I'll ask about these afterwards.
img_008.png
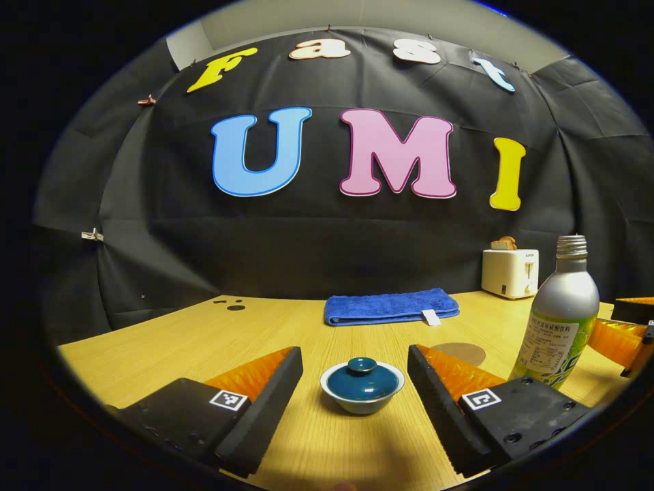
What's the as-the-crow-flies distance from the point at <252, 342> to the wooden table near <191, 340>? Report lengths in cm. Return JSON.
{"estimate_cm": 12.8}
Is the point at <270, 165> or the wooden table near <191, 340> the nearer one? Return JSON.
{"estimate": "wooden table near <191, 340>"}
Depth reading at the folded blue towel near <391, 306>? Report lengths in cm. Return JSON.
{"estimate_cm": 51.3}
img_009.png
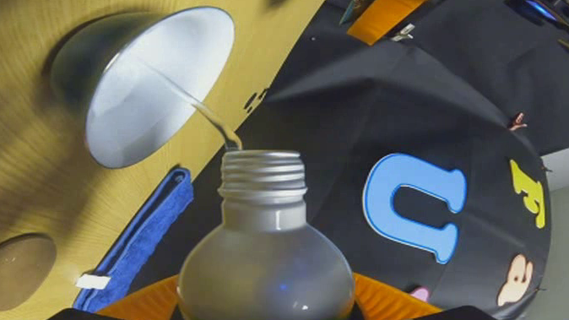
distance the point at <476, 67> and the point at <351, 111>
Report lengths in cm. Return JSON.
{"estimate_cm": 39.5}
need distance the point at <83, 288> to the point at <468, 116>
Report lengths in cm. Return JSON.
{"estimate_cm": 81.5}
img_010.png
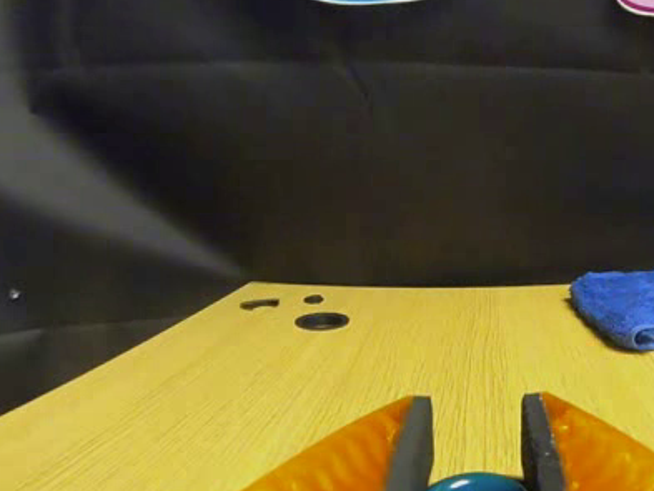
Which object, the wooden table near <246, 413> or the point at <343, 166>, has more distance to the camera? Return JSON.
{"estimate": "point at <343, 166>"}
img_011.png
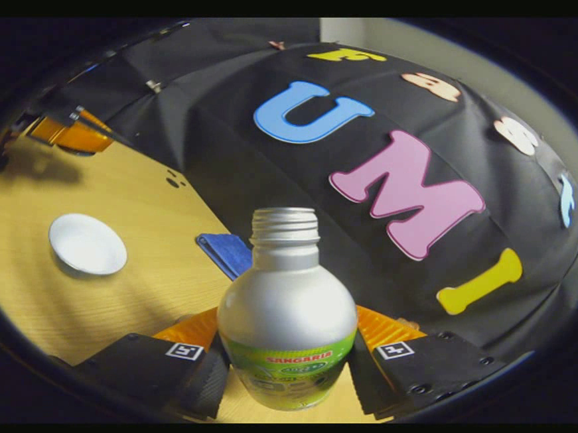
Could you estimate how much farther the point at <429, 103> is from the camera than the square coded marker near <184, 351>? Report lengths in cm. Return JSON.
{"estimate_cm": 41.5}
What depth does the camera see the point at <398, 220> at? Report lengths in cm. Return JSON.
{"estimate_cm": 48.6}
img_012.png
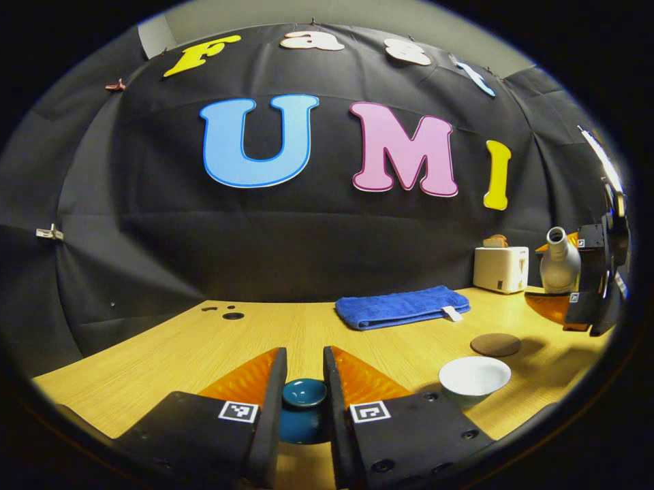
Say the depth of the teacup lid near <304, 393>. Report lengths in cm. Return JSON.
{"estimate_cm": 8.7}
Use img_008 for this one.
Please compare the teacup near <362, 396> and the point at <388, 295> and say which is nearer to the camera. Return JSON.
{"estimate": "teacup near <362, 396>"}
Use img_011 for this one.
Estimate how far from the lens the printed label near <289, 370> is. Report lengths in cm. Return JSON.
{"estimate_cm": 5.8}
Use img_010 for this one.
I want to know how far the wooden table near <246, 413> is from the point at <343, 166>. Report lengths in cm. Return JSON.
{"estimate_cm": 34.1}
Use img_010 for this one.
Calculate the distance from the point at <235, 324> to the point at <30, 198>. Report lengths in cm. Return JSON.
{"estimate_cm": 30.9}
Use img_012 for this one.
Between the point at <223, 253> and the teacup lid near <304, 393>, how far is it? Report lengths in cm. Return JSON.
{"estimate_cm": 53.8}
